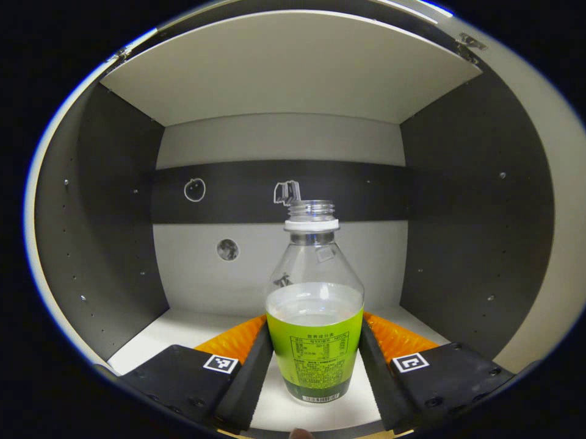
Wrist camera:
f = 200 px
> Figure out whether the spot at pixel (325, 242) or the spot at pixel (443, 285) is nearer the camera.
the spot at pixel (325, 242)
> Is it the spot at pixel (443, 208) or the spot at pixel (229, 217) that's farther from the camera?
the spot at pixel (229, 217)
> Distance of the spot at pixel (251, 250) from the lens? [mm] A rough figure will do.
304 millimetres
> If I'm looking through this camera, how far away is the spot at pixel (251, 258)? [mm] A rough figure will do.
304 millimetres
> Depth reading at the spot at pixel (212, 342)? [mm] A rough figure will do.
90 millimetres
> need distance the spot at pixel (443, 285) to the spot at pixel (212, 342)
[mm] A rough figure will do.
301 millimetres
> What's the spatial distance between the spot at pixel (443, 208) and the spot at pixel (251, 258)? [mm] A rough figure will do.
311 millimetres
